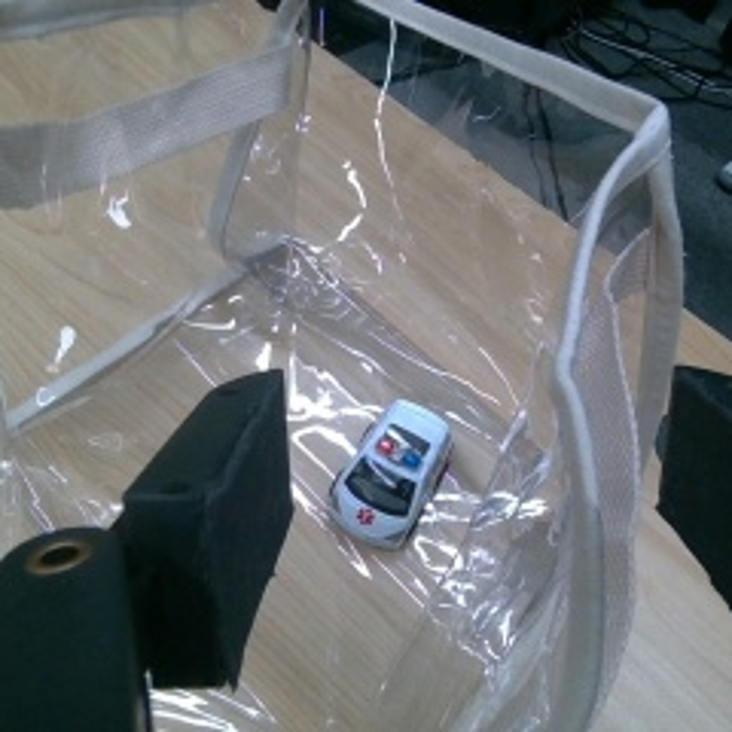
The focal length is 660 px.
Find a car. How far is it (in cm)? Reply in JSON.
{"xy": [388, 471], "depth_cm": 28.5}
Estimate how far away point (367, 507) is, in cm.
28.8
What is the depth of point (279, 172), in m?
0.330
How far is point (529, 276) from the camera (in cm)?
40.6
